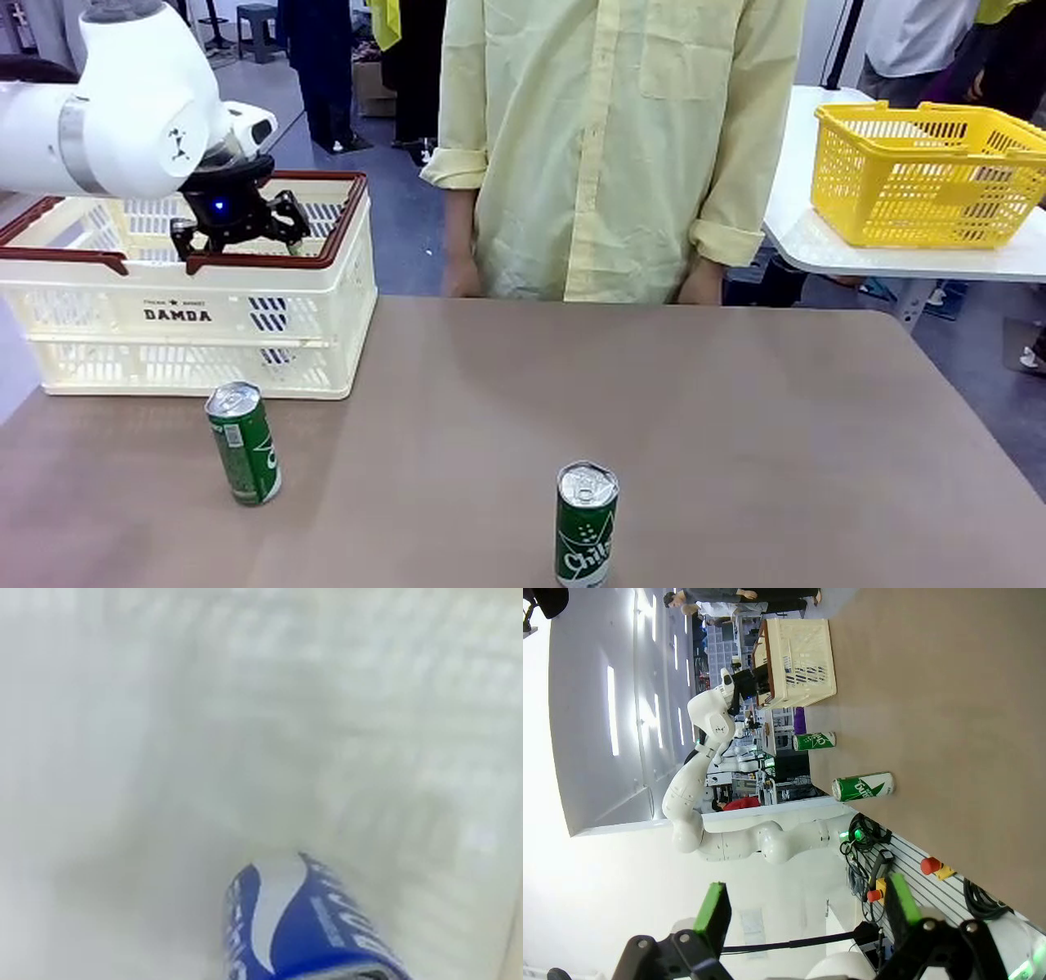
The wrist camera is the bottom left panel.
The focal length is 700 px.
Length of the straight line joining the basket floor at x=96, y=717 and the spot at x=283, y=721?
a) 23 mm b) 73 mm c) 129 mm d) 41 mm
Answer: b) 73 mm
Looking at this photo, what's the depth of the basket floor at x=96, y=717?
a) 267 mm b) 146 mm
Answer: a) 267 mm
How far is the spot at x=174, y=777 from where the picture was taken?
a) 271 mm b) 778 mm c) 459 mm d) 1318 mm
Answer: a) 271 mm
Say whether the spot at x=335, y=602 is located less than 120 mm from the camera that shot this.
a) No b) Yes
Answer: a) No
Give me the depth of the spot at x=358, y=771.
a) 275 mm b) 195 mm
Answer: a) 275 mm
i need the depth for the spot at x=75, y=830
a) 557 mm b) 270 mm
Answer: b) 270 mm
How far is the spot at x=75, y=830 away from the spot at x=412, y=969?
a) 104 mm b) 150 mm c) 218 mm d) 71 mm
Answer: b) 150 mm
